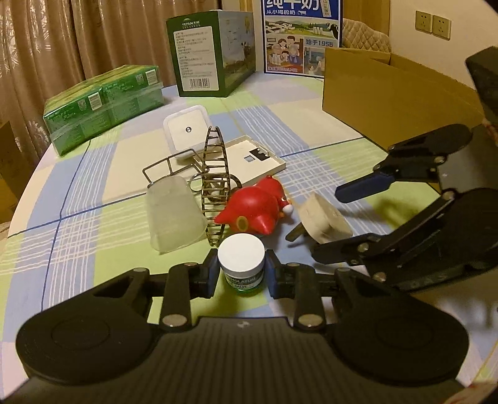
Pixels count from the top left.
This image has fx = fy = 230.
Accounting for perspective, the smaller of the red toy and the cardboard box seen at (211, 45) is the red toy.
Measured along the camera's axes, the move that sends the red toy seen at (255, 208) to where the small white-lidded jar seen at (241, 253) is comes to 11mm left, 26mm down and 44mm back.
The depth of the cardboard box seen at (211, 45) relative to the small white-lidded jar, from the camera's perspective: farther.
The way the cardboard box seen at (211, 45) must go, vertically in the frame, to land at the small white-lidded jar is down.
